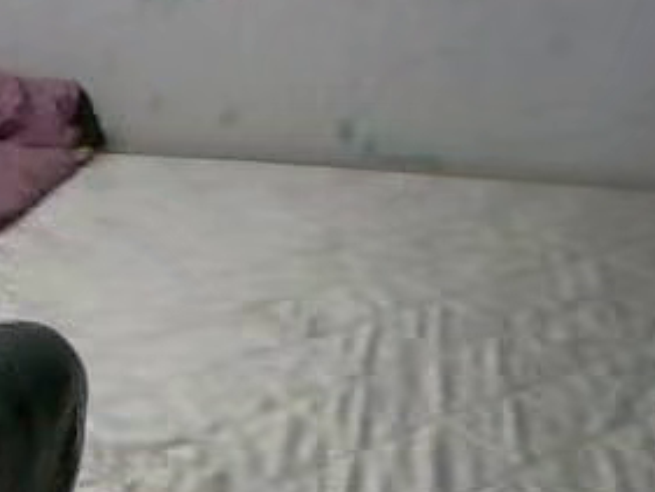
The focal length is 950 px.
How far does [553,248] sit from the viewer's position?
122.9cm

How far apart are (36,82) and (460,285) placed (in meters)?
0.747

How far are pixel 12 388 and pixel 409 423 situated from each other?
0.761 m

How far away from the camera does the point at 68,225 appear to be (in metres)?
1.234

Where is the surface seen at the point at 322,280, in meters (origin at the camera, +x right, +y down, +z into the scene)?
(-0.006, 0.042, 1.096)

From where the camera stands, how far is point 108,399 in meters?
0.845

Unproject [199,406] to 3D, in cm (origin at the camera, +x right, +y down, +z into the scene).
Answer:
(-11.5, 14.4, 83.6)

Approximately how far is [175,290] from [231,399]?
0.795 ft

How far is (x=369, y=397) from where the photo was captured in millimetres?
859

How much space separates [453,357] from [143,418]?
312 mm

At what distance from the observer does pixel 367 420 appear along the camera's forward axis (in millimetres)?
825

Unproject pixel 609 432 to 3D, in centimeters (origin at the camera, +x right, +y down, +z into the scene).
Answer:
(24.7, 16.5, 82.4)

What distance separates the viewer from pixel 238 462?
0.758 metres

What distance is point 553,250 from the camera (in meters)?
1.221

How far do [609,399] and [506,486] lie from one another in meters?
0.186

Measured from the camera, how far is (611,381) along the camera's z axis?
909 millimetres

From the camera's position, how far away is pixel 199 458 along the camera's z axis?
76.3 cm
